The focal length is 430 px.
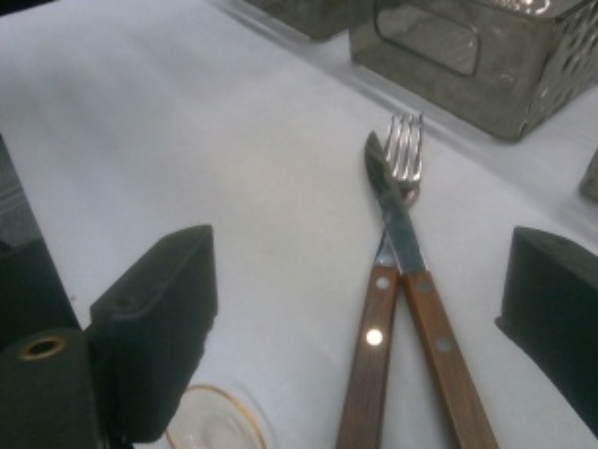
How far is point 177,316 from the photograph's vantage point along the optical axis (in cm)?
7.6

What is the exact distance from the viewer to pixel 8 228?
3.916ft

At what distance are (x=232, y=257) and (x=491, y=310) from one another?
128 mm

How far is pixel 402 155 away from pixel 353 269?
0.09 meters

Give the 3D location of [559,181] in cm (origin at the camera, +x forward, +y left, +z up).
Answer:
(23.0, -14.6, 2.4)

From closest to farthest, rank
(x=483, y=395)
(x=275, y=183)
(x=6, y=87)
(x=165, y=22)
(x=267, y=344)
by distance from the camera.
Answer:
1. (x=483, y=395)
2. (x=267, y=344)
3. (x=275, y=183)
4. (x=6, y=87)
5. (x=165, y=22)

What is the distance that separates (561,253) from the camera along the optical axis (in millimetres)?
82

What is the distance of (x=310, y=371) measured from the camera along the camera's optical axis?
0.591 ft

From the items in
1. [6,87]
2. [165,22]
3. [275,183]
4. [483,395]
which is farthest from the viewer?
[165,22]

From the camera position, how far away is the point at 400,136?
26.9cm

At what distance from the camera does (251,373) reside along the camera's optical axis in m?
0.18

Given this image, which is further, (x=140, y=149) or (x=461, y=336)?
(x=140, y=149)

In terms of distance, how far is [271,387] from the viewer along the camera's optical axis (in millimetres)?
178

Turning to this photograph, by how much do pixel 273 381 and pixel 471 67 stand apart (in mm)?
201

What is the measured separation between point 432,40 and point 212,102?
16.0cm

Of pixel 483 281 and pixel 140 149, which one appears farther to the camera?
pixel 140 149

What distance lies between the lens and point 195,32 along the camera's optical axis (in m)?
0.40

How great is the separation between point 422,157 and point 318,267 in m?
0.10

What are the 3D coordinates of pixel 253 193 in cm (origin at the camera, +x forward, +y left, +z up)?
(25.3, 2.6, 1.9)

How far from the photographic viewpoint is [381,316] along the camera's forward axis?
0.18 metres

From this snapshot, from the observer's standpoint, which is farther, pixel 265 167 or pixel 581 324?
pixel 265 167

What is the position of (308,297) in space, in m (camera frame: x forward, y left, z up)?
(0.203, -0.005, -0.034)

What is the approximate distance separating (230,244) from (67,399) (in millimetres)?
177
